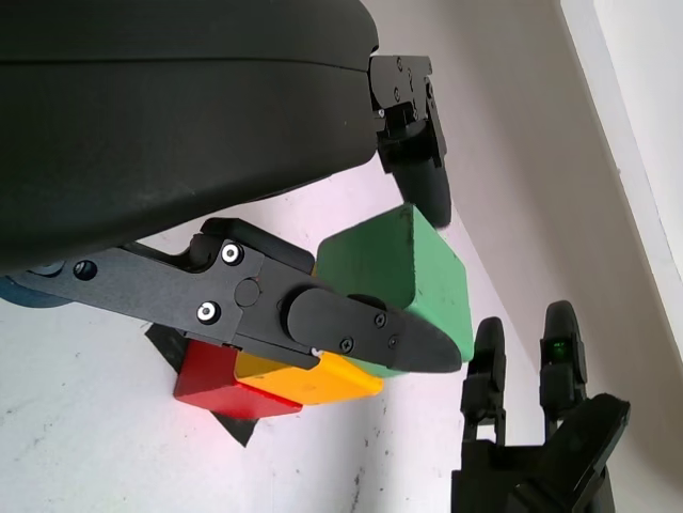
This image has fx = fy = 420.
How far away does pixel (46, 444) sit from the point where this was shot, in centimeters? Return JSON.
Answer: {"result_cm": 13.0}
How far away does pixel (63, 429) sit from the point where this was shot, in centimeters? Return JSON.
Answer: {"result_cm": 13.4}
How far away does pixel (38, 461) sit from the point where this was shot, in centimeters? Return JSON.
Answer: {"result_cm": 12.7}
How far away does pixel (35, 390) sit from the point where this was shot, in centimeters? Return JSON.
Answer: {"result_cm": 13.2}
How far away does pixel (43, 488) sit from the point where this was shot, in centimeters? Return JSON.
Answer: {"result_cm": 12.5}
